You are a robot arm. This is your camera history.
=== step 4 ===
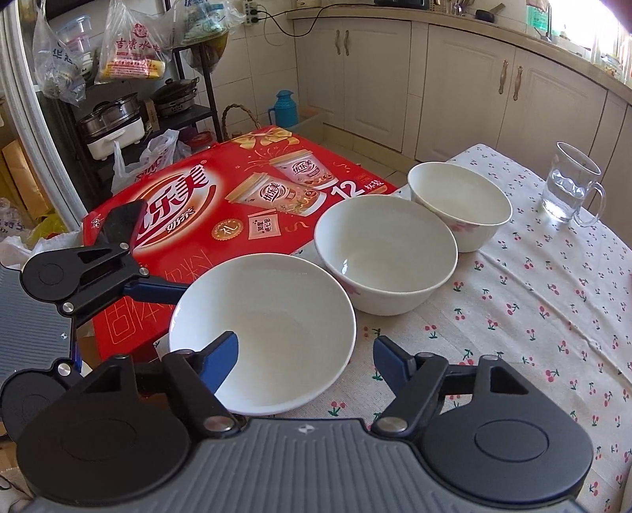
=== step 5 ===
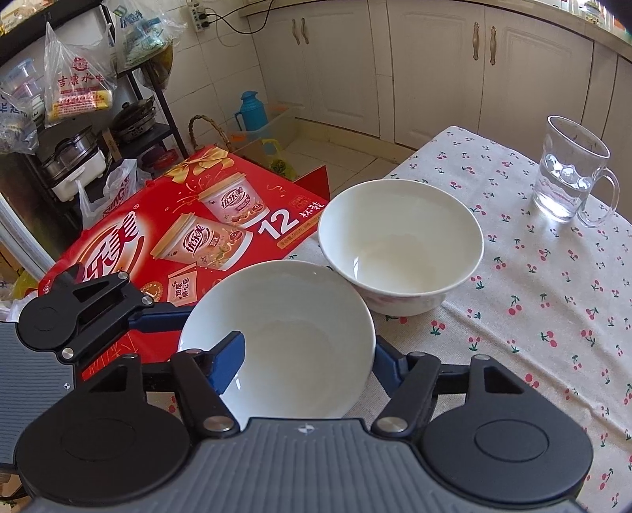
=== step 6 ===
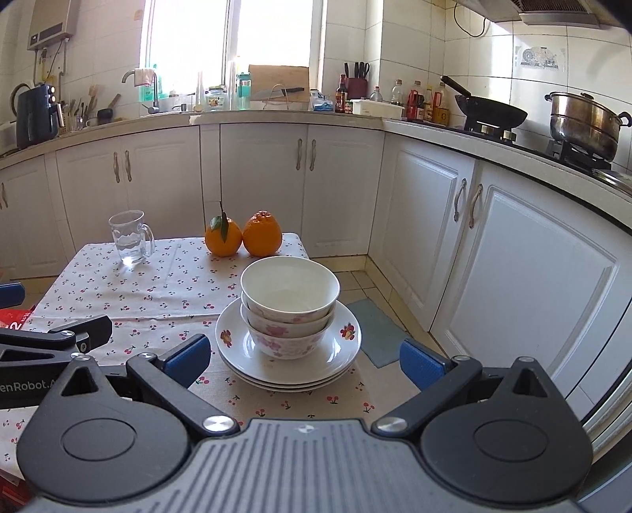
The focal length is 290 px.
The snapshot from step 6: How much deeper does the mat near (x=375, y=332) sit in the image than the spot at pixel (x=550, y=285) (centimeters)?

about 69 centimetres

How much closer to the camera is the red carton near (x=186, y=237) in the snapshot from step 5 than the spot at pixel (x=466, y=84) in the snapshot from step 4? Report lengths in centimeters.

51 centimetres

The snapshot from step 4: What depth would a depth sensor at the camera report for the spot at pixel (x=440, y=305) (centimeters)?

about 23 centimetres

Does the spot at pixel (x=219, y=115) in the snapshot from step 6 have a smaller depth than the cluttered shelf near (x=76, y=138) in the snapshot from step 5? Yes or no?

no

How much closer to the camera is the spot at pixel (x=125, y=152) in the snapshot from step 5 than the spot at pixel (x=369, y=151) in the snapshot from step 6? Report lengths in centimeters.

34 centimetres

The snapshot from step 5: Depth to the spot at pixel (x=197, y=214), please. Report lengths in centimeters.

about 37 centimetres

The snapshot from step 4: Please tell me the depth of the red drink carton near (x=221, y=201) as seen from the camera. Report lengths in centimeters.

about 39 centimetres

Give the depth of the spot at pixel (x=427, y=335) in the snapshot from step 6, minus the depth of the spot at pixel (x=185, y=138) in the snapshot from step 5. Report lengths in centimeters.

-24 centimetres

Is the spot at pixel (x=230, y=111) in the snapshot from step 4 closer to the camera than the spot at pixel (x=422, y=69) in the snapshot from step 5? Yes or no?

no

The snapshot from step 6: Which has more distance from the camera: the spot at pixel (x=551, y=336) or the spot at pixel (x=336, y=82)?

the spot at pixel (x=336, y=82)

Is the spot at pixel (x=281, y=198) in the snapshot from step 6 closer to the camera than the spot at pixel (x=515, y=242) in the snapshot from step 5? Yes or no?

no

